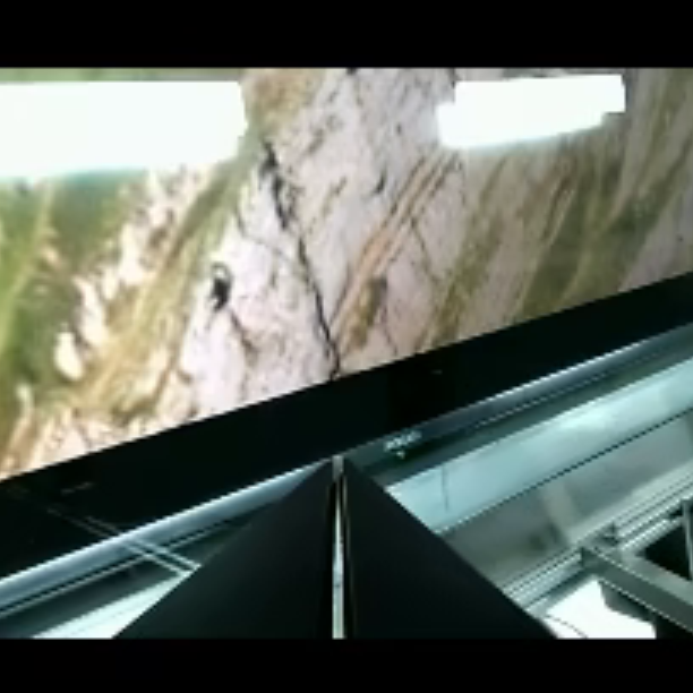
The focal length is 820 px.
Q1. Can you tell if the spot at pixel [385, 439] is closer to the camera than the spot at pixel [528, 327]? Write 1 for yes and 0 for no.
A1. 1

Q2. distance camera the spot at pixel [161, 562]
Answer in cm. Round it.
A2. 39 cm

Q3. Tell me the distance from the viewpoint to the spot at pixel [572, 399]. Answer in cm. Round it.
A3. 58 cm

